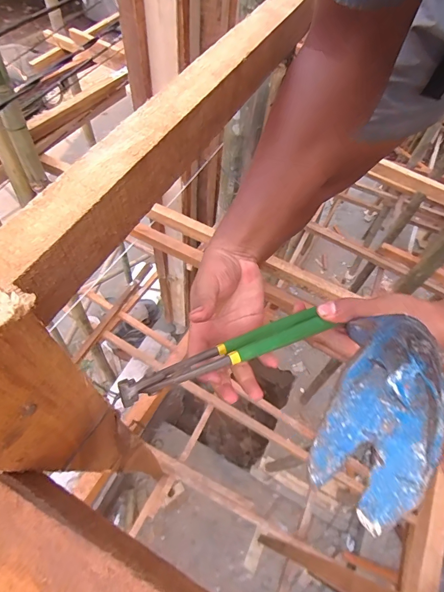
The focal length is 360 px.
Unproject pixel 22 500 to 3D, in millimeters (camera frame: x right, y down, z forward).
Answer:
(-96, 95, 195)

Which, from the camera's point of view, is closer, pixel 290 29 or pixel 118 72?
pixel 290 29

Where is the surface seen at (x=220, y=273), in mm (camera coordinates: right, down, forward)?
(-1, -28, 383)

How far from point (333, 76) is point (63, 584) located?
41.5 centimetres

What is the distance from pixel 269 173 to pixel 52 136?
1235 millimetres

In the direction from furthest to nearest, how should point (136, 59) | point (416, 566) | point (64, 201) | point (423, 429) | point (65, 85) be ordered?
point (65, 85) → point (136, 59) → point (416, 566) → point (64, 201) → point (423, 429)

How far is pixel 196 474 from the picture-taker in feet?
7.550

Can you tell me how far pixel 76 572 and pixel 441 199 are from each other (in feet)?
5.987

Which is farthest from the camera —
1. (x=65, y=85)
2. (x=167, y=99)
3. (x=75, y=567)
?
(x=65, y=85)

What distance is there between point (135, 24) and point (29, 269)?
3.232ft

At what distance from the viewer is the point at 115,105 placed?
1.525 metres

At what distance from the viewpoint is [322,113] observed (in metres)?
0.354

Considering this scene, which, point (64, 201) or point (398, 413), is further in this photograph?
point (64, 201)

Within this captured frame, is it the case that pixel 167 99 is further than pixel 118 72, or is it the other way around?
pixel 118 72

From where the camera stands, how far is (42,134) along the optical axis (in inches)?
49.50

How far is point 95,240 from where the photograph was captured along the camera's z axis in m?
0.233

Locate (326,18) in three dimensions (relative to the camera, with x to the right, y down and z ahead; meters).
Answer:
(0.095, -0.255, 0.293)

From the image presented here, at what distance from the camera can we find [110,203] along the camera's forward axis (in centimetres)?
22.6

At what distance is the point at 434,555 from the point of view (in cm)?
81.5

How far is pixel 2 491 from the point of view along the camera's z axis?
0.196 meters

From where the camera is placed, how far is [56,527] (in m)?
0.191

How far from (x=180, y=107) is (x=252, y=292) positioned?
226mm

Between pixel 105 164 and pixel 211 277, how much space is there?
0.578 ft
